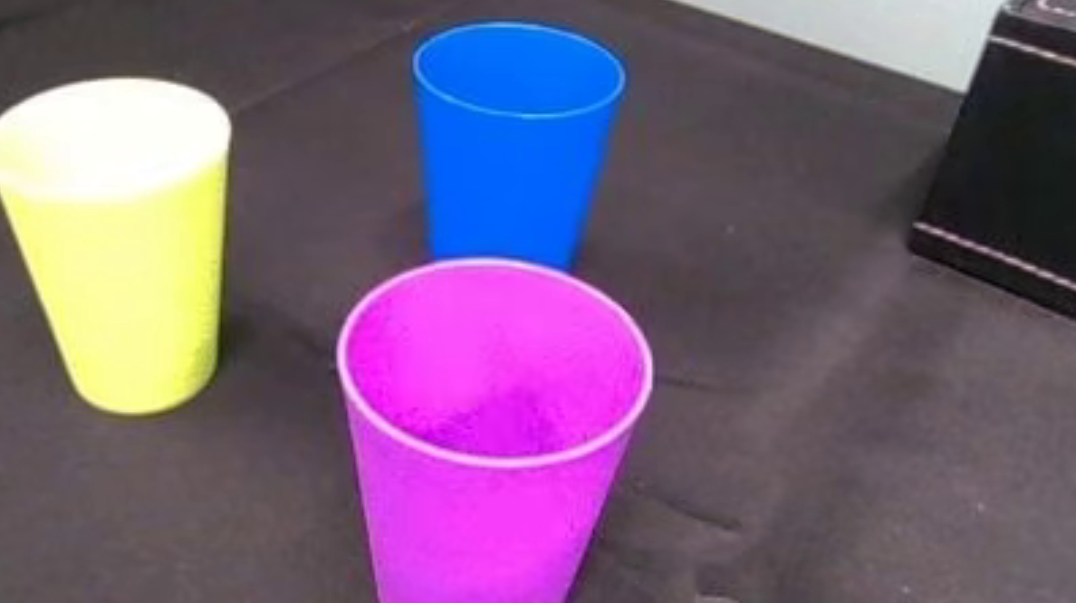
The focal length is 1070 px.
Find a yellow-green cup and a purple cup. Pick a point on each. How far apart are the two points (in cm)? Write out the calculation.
Yellow-green cup: pixel (110, 167), depth ≈ 31.3 cm
Purple cup: pixel (495, 378), depth ≈ 25.8 cm
Difference across the image ≈ 12.2 cm
Depth difference = 31.3 - 25.8 = 5.5 cm
Distance = √(difference across the image² + depth difference²) = √(12.2² + 5.5²) = 13.4 cm
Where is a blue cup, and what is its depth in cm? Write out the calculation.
Pixel: (550, 120)
Opposite edges: (422, 137), (604, 149)
Span in pixels = √((604 - 422)² + (149 - 137)²) = 182 px
Actual span ≈ 5.4 cm
Depth = focal length · actual span / span in pixels = 1070 · 5.4 / 182 = 31.7 cm
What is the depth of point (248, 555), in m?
0.28
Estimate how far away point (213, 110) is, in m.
0.29
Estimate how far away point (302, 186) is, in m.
0.42
